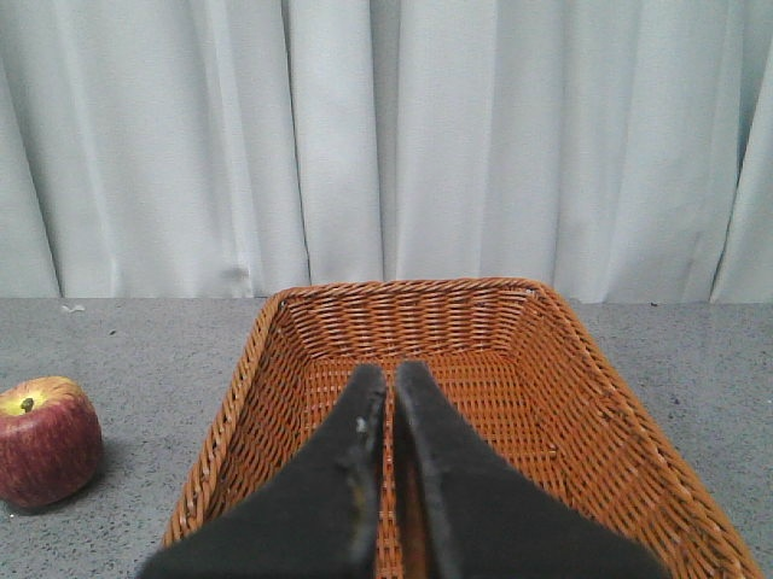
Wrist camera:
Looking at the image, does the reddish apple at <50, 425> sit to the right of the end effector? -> No.
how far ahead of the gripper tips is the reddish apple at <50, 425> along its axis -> The remaining forward travel before the fingers are even with the reddish apple at <50, 425> is 0.196 m.
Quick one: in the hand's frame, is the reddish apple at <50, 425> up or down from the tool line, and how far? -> In the gripper frame, the vertical correction needed to align with the reddish apple at <50, 425> is 0.135 m down.
